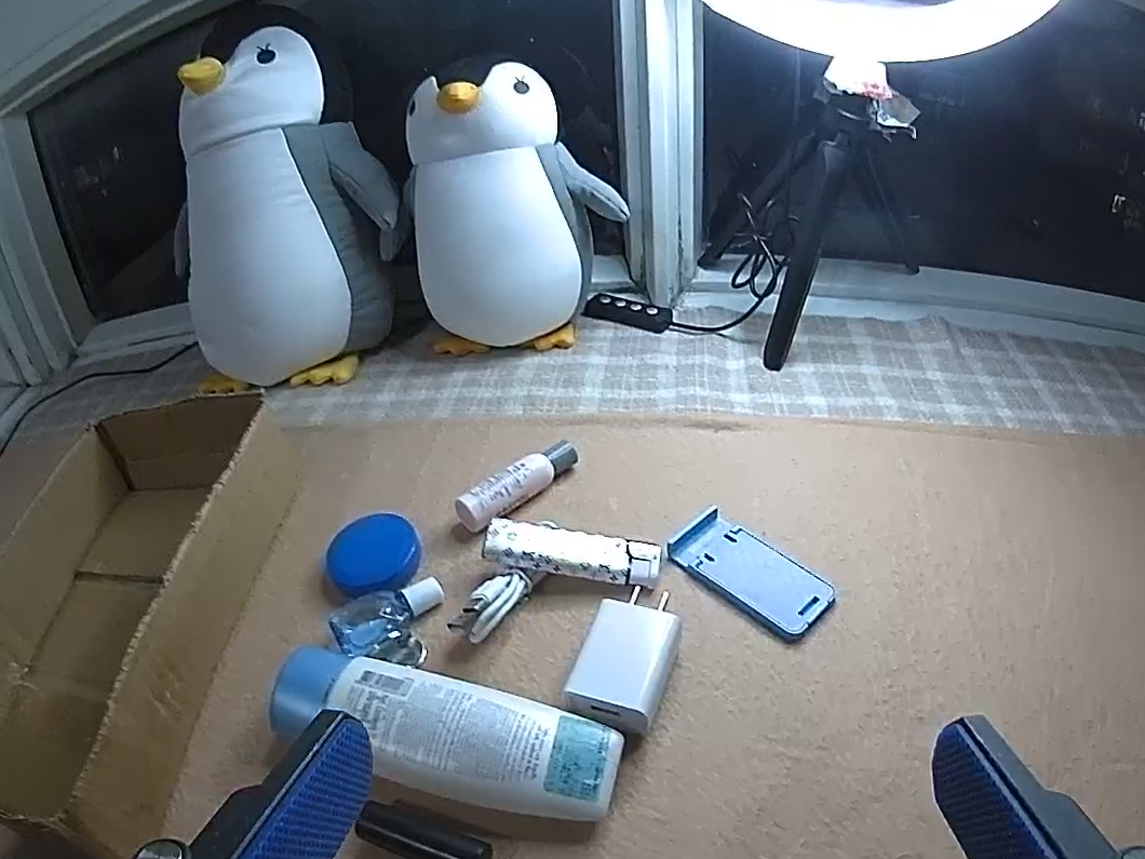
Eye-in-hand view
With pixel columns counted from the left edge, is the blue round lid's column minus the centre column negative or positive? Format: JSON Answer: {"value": "negative"}
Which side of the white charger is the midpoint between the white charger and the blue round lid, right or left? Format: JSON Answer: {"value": "left"}
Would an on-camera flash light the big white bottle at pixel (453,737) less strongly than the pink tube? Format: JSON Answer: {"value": "no"}
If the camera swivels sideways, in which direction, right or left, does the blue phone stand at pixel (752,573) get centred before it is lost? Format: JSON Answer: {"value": "right"}
